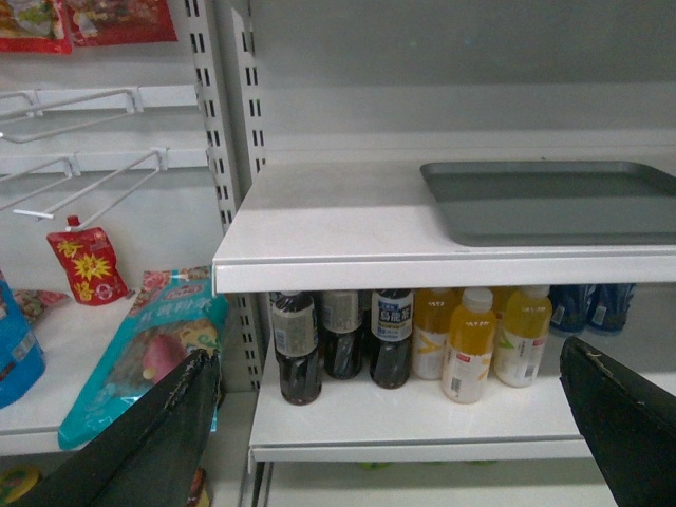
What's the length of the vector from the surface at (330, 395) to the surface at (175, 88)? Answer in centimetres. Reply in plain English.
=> Going straight from the surface at (330, 395) to the surface at (175, 88) covers 54.3 cm.
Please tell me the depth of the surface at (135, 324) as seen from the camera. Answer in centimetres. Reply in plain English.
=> The surface at (135, 324) has a depth from the camera of 70.4 cm.
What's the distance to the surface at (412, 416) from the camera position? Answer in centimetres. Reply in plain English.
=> The depth of the surface at (412, 416) is 63.5 cm.
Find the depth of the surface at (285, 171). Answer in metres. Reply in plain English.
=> The surface at (285, 171) sits 0.711 m from the camera.
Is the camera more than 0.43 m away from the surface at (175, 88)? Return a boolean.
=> true
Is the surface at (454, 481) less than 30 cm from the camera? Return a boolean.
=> false
